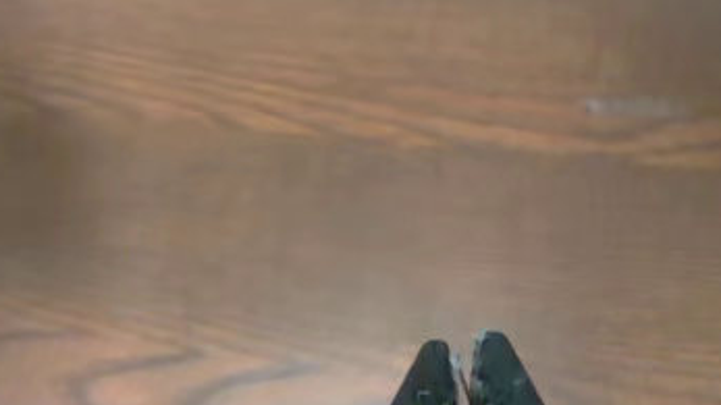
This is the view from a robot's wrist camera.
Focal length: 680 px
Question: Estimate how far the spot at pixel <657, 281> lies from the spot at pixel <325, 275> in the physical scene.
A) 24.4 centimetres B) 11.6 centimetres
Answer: A

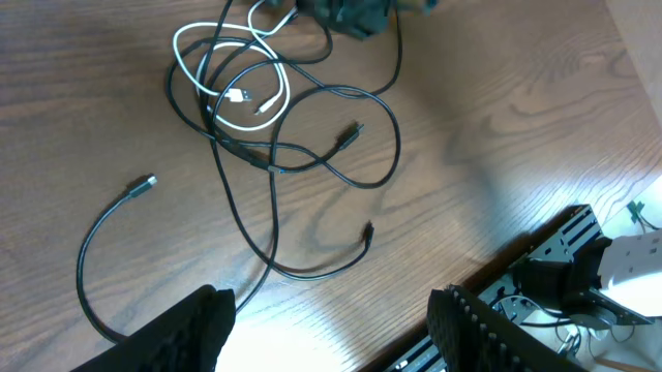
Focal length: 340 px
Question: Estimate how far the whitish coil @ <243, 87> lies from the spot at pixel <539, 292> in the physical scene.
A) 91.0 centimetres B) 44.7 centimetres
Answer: B

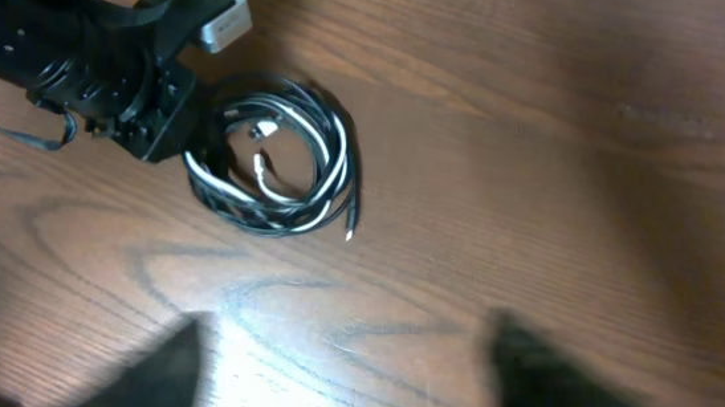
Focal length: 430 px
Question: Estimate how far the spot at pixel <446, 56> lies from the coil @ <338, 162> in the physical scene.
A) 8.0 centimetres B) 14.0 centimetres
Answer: B

